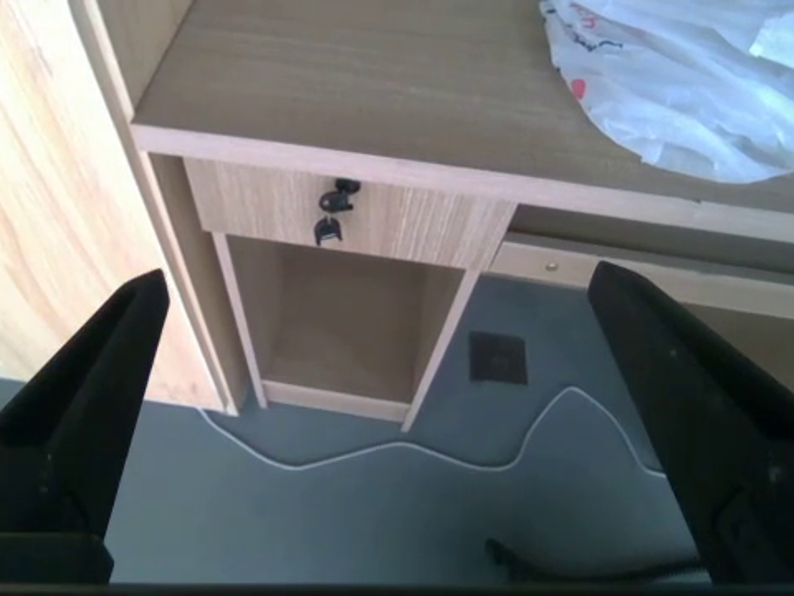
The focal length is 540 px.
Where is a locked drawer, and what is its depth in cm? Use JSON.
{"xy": [412, 224], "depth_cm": 49.3}
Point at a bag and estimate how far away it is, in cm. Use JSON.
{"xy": [710, 81], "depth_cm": 38.9}
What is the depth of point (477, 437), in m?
1.05
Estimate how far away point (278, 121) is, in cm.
42.6
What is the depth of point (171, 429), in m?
1.04
